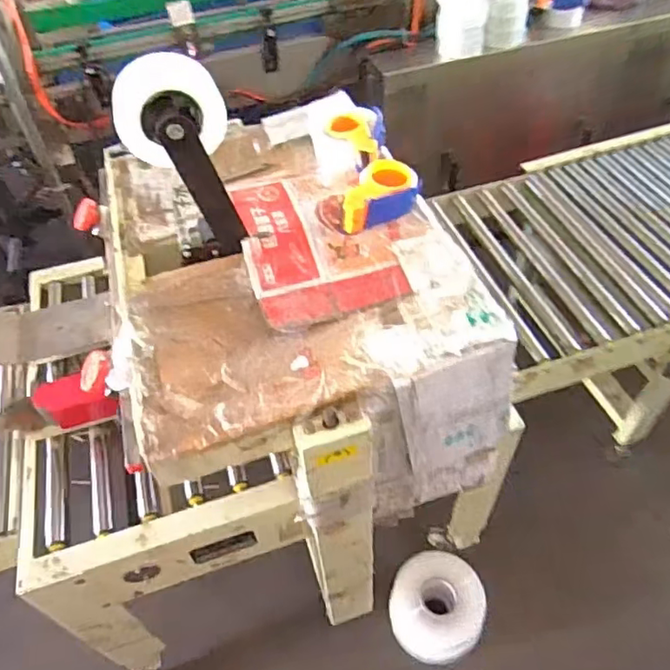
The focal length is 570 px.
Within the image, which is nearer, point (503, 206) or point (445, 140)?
point (503, 206)

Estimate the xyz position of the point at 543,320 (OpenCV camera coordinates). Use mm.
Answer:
(420, -30, 1149)

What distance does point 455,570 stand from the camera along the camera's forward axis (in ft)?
4.273

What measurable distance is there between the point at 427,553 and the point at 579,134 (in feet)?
4.441

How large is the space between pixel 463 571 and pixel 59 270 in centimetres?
113.7

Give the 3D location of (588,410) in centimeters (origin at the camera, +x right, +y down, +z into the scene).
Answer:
(73.1, 21.7, 164.8)

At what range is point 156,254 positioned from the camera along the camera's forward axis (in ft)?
3.210

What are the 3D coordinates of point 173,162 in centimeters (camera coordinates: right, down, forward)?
(-21.5, -23.0, 76.1)

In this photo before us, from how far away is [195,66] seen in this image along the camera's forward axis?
0.753 m

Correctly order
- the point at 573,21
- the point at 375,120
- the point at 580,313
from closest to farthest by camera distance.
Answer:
the point at 375,120 < the point at 580,313 < the point at 573,21

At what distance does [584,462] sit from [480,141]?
1.038m

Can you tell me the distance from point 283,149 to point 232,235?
12.38 inches

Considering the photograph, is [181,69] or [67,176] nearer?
[181,69]

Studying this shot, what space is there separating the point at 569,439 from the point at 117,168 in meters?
1.424

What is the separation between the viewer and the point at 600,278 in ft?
4.075

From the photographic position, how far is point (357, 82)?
1575 mm

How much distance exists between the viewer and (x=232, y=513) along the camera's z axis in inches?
36.77

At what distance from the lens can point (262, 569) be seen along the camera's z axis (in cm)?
149.4

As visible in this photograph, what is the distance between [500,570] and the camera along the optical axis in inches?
72.97

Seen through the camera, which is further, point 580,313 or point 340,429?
point 580,313

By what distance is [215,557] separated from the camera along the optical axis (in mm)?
971

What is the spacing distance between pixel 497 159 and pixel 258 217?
1217mm

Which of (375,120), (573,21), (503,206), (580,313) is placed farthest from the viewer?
(573,21)
